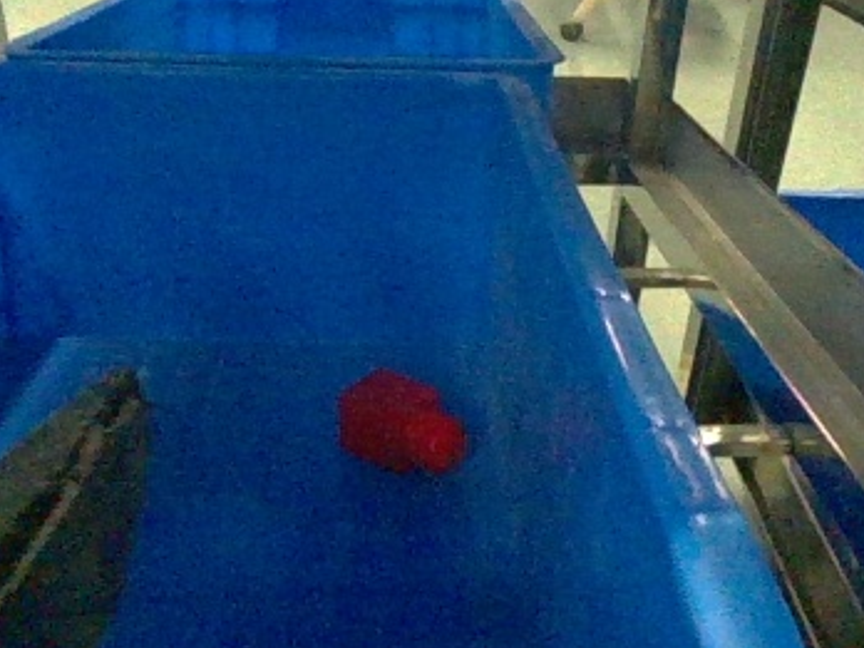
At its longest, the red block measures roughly 6.5 cm.
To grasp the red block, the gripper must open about 4.5 cm.
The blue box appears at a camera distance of 16.3 cm.
